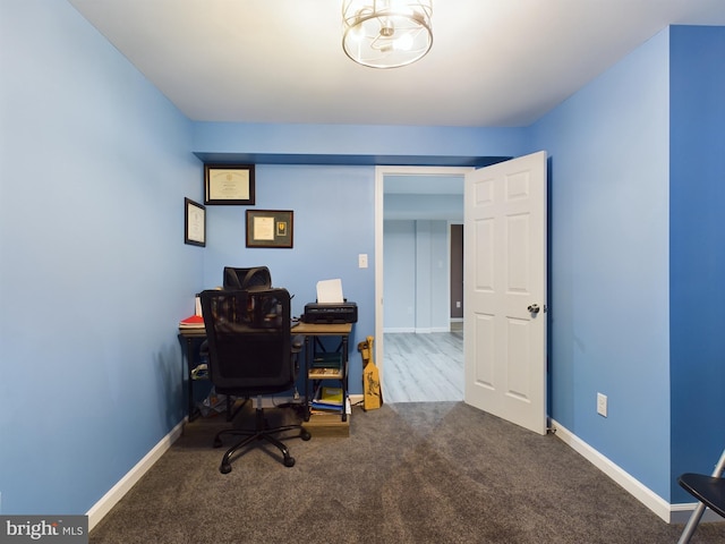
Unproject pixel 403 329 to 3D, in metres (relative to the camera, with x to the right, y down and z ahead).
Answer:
(0.76, 1.06, 5.71)

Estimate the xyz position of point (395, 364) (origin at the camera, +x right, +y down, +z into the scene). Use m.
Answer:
(0.42, 1.15, 3.87)

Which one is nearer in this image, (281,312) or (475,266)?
(281,312)

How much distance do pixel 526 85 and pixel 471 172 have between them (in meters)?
0.80

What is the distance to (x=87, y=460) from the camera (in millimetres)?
1386

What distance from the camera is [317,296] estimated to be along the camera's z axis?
2541 millimetres

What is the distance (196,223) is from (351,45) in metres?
1.73

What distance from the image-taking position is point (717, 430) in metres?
1.46

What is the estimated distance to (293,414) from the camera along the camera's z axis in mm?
2510

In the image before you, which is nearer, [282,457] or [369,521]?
[369,521]

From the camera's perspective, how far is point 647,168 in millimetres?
1551

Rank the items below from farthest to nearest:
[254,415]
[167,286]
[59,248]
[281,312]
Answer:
[254,415] → [167,286] → [281,312] → [59,248]

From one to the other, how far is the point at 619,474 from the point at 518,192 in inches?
72.3

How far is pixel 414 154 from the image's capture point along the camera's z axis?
2.53m

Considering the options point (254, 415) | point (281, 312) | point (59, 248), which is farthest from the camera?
point (254, 415)

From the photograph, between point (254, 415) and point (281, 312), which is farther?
point (254, 415)

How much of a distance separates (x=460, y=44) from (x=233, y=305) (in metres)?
1.80

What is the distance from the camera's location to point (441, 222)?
18.9 feet

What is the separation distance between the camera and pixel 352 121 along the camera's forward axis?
8.01ft

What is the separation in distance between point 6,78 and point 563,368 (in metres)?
3.15

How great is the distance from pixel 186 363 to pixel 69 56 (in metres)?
1.87

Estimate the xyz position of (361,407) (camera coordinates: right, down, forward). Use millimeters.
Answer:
(-5, 1164, 2664)

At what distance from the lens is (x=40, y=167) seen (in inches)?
46.0
